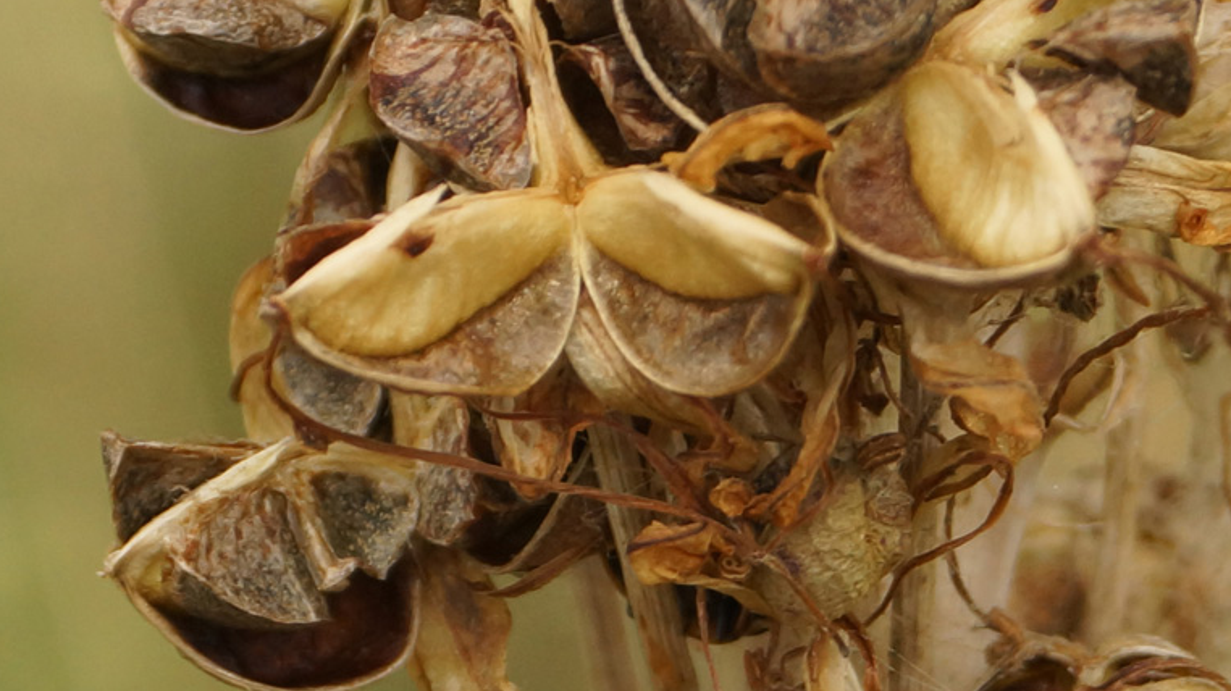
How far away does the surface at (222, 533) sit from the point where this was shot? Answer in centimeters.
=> Around 8.8 centimeters.
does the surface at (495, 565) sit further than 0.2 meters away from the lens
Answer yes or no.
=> No.
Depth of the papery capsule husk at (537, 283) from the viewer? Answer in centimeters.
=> Around 8.1 centimeters.
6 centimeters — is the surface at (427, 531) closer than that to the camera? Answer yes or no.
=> No.
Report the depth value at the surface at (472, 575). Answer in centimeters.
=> Around 9.1 centimeters.
